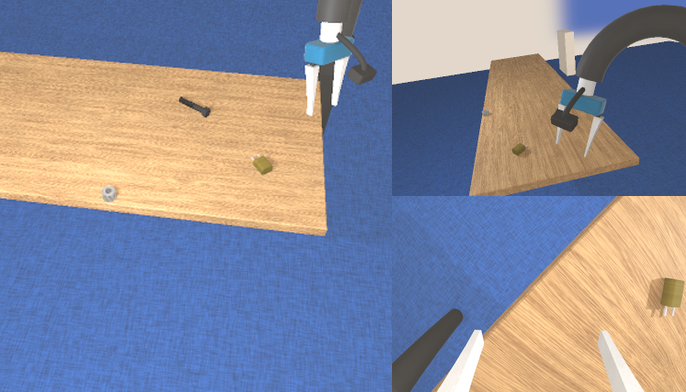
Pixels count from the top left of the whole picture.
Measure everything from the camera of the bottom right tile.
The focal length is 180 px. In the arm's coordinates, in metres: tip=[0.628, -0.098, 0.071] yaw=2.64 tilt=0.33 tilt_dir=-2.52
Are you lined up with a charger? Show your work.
Charger: at (671, 294)
Spot straight below the gripper: (531, 311)
Error right in the image: about 0.189 m
Error up in the image: about 0.017 m
Image right, in the arm's axes = (cos(yaw), sin(yaw)) = (cos(2.64), sin(2.64)) = (-0.877, 0.481)
Image up, in the arm's axes = (-sin(yaw), cos(yaw)) = (-0.481, -0.877)
Move = error right * image right + error up * image up = 0.189 * (-0.877, 0.481) + 0.017 * (-0.481, -0.877) = (-0.174, 0.076) m
New position = tip + move = (0.628, -0.098) + (-0.174, 0.076) = (0.454, -0.022) m
Distance to move = sqrt((-0.174)^2 + 0.076^2) = 0.190 m
Lined up (within 0.02 m)? 0.190 >= 0.02, so no
